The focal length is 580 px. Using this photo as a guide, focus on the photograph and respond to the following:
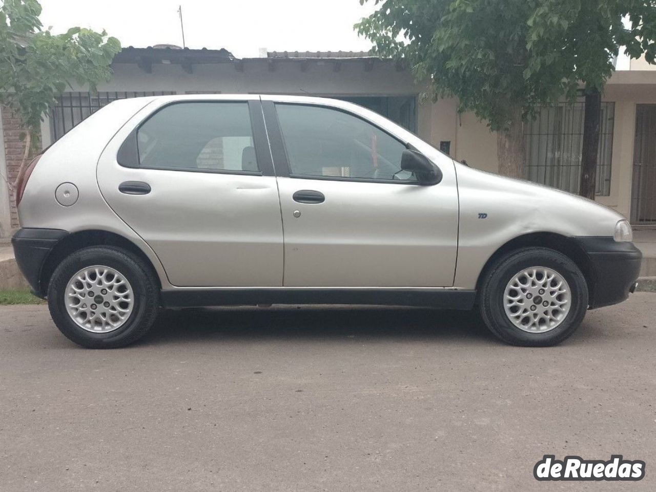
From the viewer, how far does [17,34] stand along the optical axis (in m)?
5.97

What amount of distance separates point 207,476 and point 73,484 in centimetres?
56

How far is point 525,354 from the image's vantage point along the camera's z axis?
4121 mm

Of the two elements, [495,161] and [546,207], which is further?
[495,161]

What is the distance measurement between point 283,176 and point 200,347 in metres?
1.41

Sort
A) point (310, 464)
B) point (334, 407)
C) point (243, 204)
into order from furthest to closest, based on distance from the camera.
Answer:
point (243, 204) → point (334, 407) → point (310, 464)

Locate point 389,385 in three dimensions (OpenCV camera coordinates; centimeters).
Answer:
(37, 85, 353)

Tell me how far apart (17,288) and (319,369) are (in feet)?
14.2

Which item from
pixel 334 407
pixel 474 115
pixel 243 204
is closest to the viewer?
pixel 334 407

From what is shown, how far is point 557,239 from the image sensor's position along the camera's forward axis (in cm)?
424

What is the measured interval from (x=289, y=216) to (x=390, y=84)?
643cm

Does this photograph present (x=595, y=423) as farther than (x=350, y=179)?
No

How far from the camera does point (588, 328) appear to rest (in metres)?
4.84

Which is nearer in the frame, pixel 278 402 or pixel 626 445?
pixel 626 445

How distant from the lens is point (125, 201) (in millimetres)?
4074

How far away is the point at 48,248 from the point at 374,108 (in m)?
8.33

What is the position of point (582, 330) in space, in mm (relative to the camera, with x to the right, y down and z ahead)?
(2095, 695, 4793)

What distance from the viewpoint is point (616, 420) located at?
3.02 metres

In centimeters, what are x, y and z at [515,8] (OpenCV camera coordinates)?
(195, -247, 606)

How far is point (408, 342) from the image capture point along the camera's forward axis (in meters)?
4.44

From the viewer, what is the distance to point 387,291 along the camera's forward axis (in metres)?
4.20

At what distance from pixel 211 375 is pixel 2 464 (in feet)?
4.38

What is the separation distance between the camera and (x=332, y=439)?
2834 millimetres
